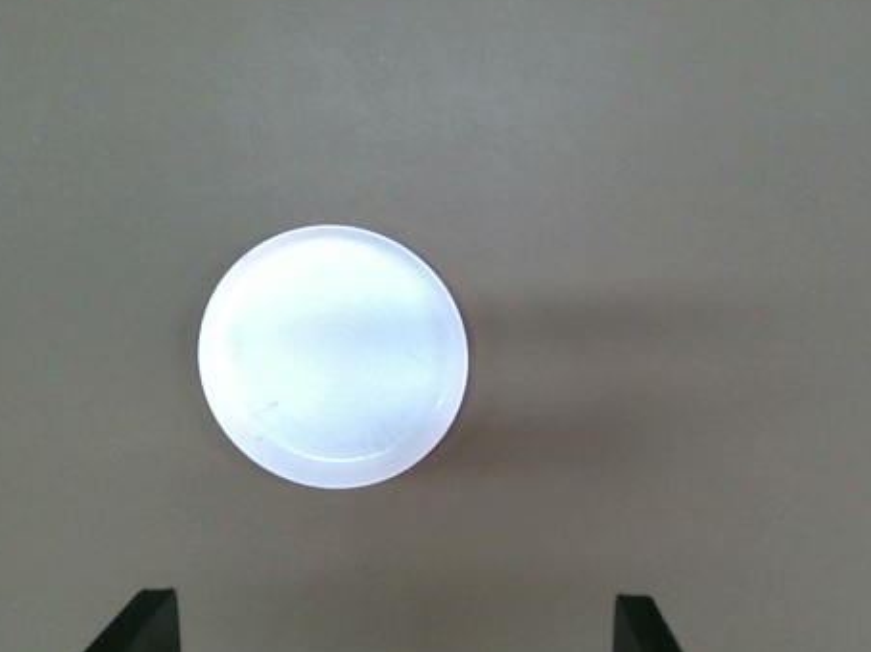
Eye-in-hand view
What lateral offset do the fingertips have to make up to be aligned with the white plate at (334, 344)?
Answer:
Left 6.8 cm
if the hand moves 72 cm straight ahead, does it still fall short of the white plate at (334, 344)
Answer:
No
